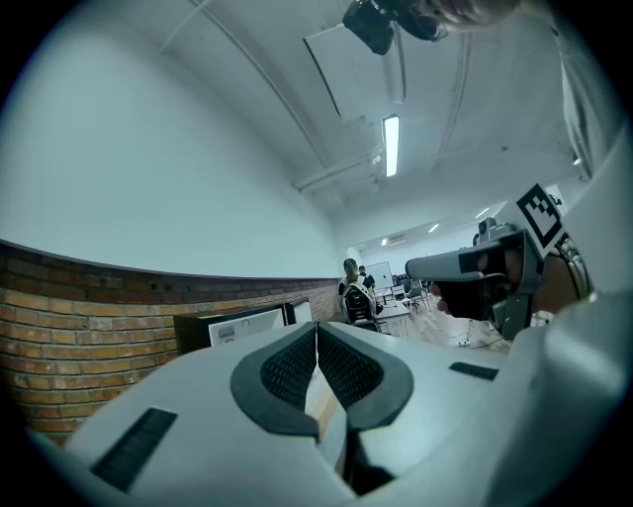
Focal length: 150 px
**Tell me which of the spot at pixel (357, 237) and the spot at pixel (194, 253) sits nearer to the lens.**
the spot at pixel (194, 253)

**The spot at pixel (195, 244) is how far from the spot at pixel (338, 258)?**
298.5 centimeters

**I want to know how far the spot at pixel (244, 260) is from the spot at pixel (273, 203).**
73.9 centimeters

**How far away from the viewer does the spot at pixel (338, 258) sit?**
339.8 centimeters

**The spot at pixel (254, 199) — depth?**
116.7 centimeters

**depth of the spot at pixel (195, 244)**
64.1 centimeters

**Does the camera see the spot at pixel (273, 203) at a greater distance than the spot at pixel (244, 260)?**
yes

